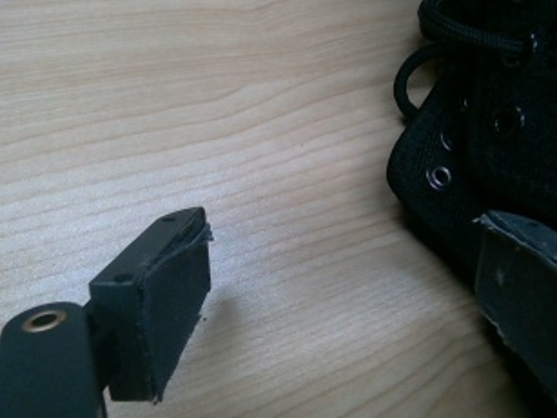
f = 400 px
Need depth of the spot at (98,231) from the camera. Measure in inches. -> Depth: 5.1 inches.
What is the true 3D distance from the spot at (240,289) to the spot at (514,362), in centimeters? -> Around 8.4 centimeters.
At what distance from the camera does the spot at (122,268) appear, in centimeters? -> It's about 7.2 centimeters away.
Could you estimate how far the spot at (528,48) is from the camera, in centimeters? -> Roughly 10.9 centimeters from the viewpoint.
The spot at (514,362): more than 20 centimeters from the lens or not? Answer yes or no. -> no
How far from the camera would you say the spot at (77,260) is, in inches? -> Around 5.0 inches.
